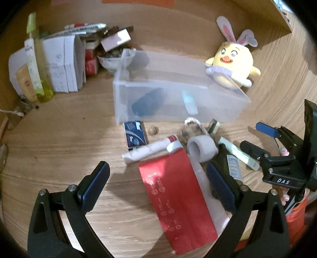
- distance to the surface at (63, 143) minus distance to the surface at (105, 198) (centimetres): 3
- distance from camera to the pale teal tube located at (190, 102) (centimetres): 18
- the desk located at (59, 139) z-depth (centimetres): 15
- measured depth of the surface at (59, 164) (centimetres): 13
- the desk located at (59, 139) → the pale teal tube located at (190, 102) length (centimetres): 22
- depth of the surface at (101, 220) (centimetres): 10
- the surface at (92, 78) depth estimate (centimetres): 27
- lens-to-surface at (181, 167) distance (centimetres): 12
